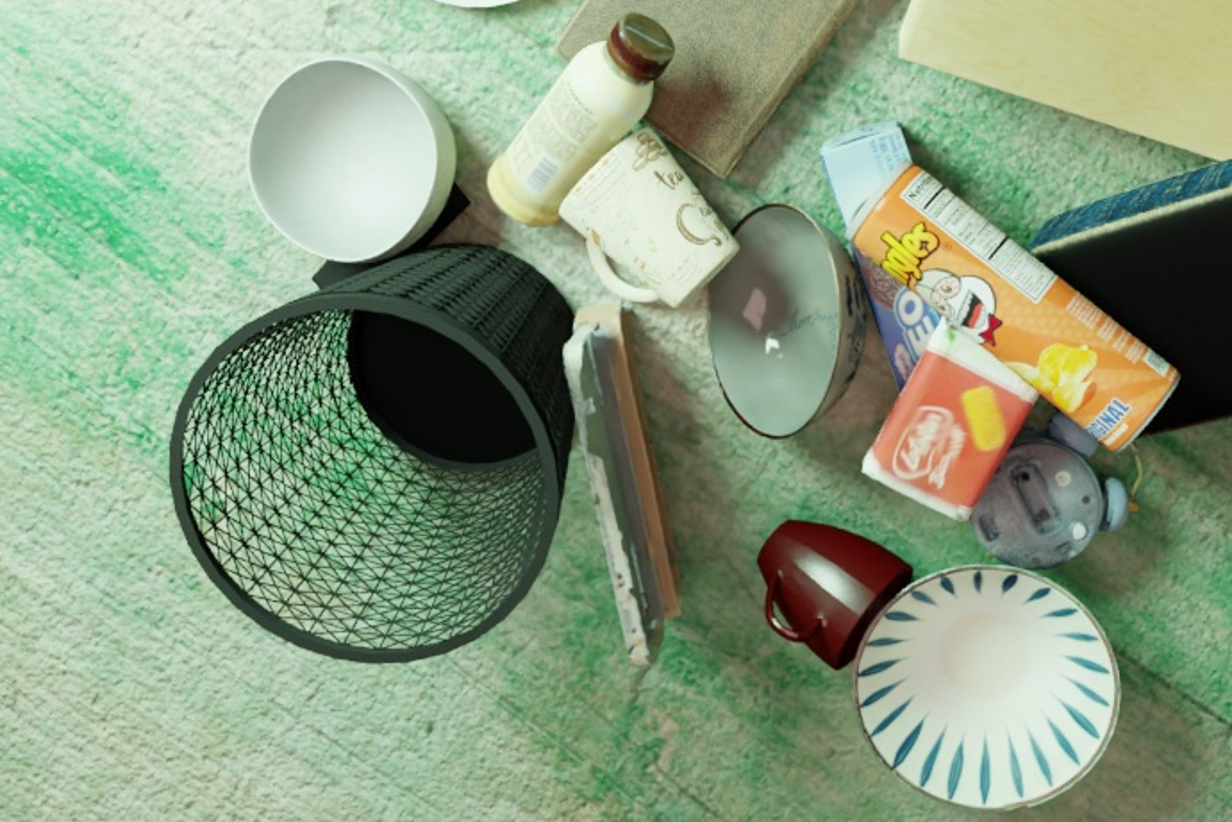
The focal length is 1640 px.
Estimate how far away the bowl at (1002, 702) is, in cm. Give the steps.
Opposite edges: (853, 687), (1120, 687)
True size ≈ 18.3 cm
Size in pixels = 1120 - 853 = 267 px
Depth = focal length * true size / size in pixels = 1640 * 18.3 / 267 = 112.4 cm
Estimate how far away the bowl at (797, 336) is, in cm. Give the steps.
Opposite edges: (786, 204), (786, 437)
True size ≈ 15.1 cm
Size in pixels = 437 - 204 = 233 px
Depth = focal length * true size / size in pixels = 1640 * 15.1 / 233 = 106.3 cm
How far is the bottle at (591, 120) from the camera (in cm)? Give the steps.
Opposite edges: (656, 21), (511, 217)
True size ≈ 15.5 cm
Size in pixels = sqrt((656 - 511)^2 + (217 - 21)^2) = 244 px
Depth = focal length * true size / size in pixels = 1640 * 15.5 / 244 = 104.2 cm
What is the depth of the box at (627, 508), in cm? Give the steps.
Opposite edges: (585, 307), (657, 654)
True size ≈ 23.2 cm
Size in pixels = sqrt((657 - 585)^2 + (654 - 307)^2) = 354 px
Depth = focal length * true size / size in pixels = 1640 * 23.2 / 354 = 107.5 cm
